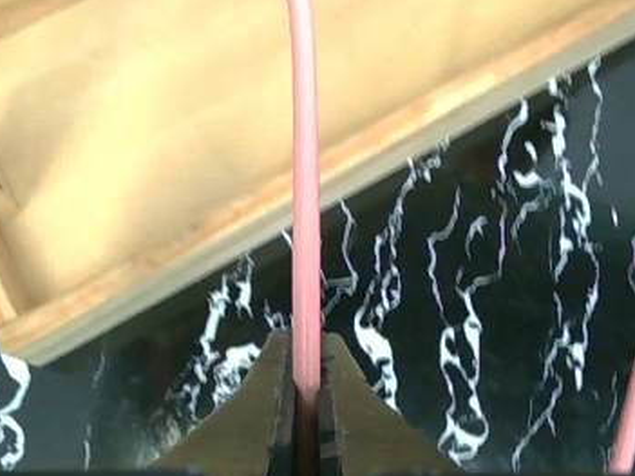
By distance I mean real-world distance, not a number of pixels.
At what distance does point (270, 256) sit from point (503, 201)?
0.516 ft

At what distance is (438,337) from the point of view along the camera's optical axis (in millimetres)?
438

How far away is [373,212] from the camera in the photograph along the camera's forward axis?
18.20 inches

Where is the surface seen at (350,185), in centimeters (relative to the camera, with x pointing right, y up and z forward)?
(2.1, 3.3, 45.0)

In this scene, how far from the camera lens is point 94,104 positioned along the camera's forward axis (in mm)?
479

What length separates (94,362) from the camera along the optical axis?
1.420 ft

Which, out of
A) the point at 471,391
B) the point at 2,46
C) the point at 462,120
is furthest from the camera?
the point at 2,46

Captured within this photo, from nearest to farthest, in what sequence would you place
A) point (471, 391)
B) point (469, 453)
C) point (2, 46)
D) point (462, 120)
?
point (469, 453) < point (471, 391) < point (462, 120) < point (2, 46)

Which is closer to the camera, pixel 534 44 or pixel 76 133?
pixel 534 44

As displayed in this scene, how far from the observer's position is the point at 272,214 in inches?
16.49

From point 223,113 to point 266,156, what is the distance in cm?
4.3

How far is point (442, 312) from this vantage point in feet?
1.451

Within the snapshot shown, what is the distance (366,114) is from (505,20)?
12.4 cm

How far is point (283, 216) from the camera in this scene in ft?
1.430

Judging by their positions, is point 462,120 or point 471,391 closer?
point 471,391

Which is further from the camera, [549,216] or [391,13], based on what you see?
[391,13]

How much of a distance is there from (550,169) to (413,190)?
94mm

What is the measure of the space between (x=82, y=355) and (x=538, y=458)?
28.4cm

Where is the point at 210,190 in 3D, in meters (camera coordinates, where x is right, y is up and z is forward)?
(-0.069, 0.030, 0.460)

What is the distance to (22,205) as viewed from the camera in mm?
457

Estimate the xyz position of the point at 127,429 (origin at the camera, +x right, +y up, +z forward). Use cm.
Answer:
(-11.4, -11.5, 42.1)

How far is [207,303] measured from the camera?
1.458 ft

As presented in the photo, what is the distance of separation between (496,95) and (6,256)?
0.322 meters
